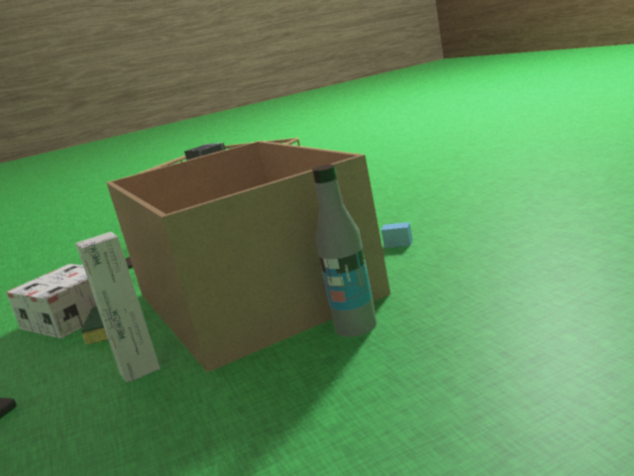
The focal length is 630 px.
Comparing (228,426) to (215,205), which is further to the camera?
(215,205)

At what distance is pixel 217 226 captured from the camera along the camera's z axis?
0.819 meters

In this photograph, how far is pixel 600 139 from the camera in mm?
1612

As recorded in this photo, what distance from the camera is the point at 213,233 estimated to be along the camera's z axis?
2.686ft

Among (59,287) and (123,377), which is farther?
(59,287)

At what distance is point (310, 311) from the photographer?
90.7 cm

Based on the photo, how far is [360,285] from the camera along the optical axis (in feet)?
2.760

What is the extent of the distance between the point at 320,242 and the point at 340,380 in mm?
181

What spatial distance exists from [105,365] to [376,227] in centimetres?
44.7

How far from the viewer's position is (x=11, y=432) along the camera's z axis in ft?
2.650

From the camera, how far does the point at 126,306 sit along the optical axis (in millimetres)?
851

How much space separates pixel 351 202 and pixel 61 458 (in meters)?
0.486

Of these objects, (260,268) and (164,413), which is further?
(260,268)

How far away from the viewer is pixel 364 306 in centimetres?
85.1

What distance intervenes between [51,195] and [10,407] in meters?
1.832

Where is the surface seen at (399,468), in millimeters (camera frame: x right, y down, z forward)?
(77, 216, 588)

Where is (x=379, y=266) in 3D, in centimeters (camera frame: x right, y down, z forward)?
(9.5, 4.3, 94.8)

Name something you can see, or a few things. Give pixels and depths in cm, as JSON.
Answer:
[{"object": "block", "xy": [396, 235], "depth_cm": 115.1}, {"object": "box", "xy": [118, 305], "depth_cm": 84.5}, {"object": "bottle", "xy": [342, 259], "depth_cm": 82.4}]
